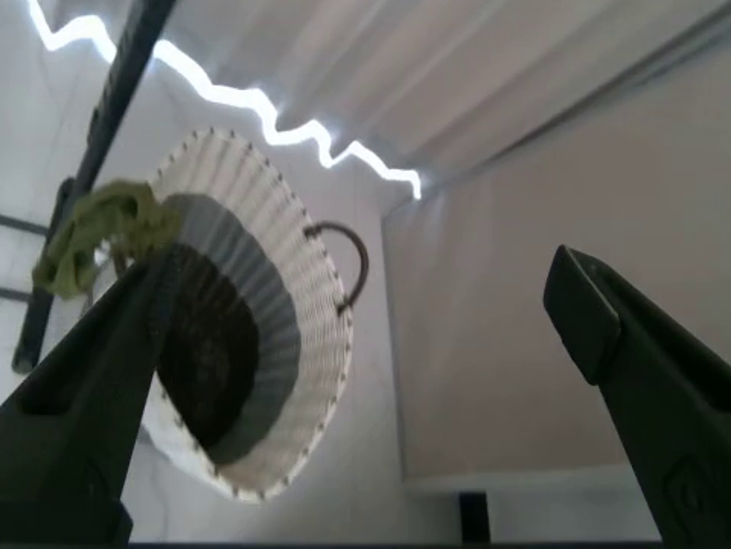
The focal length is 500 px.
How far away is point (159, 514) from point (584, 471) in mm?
833

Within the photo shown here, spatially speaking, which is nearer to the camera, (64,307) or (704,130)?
(64,307)

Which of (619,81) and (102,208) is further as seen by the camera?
(619,81)

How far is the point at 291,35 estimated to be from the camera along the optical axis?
1201 millimetres

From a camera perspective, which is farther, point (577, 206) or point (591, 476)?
point (577, 206)

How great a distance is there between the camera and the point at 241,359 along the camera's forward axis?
99.2 cm

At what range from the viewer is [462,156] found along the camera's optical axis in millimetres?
1610

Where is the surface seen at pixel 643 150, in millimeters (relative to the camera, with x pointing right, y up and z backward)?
(603, 271, -1118)

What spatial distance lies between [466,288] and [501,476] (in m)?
0.461

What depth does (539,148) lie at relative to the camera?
1.299 m

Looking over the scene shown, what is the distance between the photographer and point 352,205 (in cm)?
154.7

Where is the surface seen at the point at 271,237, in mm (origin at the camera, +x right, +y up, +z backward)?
(-162, 64, -833)

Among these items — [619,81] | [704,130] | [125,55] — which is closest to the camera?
[125,55]

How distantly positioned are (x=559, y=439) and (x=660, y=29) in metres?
0.965

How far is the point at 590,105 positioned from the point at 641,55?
16.3cm

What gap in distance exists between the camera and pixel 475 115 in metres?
1.449

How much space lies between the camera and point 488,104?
1.414m

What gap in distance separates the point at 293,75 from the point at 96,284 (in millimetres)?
914

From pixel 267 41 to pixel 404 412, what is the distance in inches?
40.36

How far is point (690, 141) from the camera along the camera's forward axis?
105.8cm

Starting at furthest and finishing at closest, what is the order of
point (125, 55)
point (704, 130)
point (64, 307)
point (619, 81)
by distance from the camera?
point (619, 81)
point (704, 130)
point (64, 307)
point (125, 55)

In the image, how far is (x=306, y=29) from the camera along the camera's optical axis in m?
1.186

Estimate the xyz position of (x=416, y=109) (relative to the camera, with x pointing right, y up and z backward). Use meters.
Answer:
(0.141, 0.471, -1.420)
